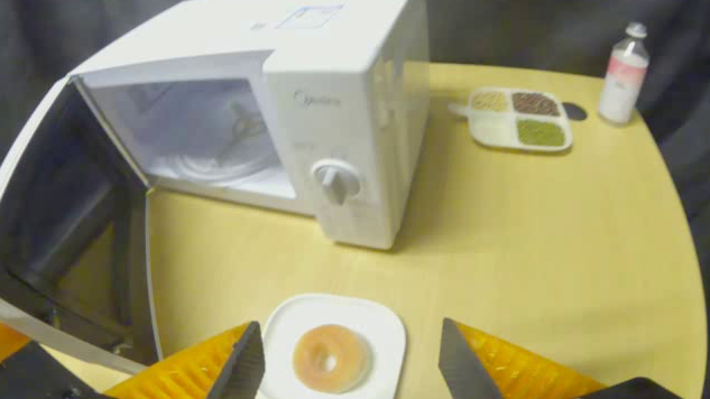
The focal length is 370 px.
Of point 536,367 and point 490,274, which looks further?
point 490,274

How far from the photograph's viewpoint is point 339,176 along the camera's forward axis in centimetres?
29.5

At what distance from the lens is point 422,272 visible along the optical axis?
36.9 cm

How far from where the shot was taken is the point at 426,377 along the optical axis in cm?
28.8

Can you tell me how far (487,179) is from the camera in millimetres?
436

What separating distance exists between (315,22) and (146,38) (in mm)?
257

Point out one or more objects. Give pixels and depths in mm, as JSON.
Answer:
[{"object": "microwave", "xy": [303, 105], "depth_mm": 247}, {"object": "white plate", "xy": [384, 328], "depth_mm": 328}, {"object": "doughnut", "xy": [331, 356], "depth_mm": 296}]

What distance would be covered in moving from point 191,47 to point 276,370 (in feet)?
1.207

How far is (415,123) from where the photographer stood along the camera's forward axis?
0.395 metres

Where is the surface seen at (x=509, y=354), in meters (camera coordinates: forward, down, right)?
(0.111, 0.065, 0.056)

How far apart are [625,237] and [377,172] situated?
311 millimetres

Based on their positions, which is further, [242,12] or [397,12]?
[242,12]

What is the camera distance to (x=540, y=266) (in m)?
0.340

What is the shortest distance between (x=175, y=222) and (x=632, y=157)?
2.193 ft

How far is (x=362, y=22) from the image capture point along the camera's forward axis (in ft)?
0.848

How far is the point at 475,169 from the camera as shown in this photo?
0.452 m

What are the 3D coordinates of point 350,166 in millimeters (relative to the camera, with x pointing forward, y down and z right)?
(288, -30, -4)
